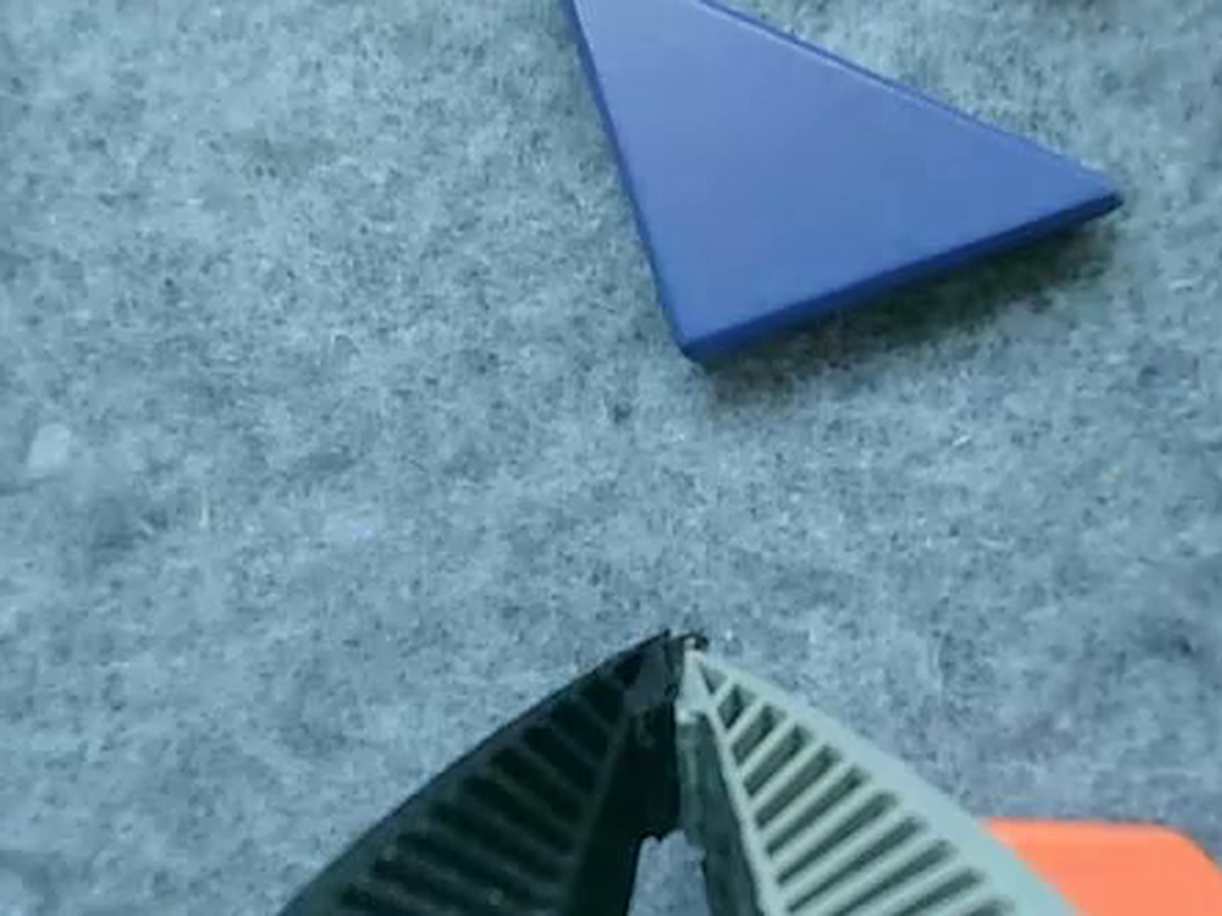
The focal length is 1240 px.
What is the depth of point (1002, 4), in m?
0.132
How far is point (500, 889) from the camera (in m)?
0.090
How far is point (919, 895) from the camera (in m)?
0.086
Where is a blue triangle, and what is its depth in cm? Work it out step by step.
Pixel: (801, 183)
Opposite edges: (705, 360), (837, 60)
Size in pixels = sqrt((837 - 705)**2 + (360 - 60)**2) = 328 px
Physical size ~ 3.3 cm
Depth = focal length * physical size / size in pixels = 1240 * 3.3 / 328 = 12.5 cm
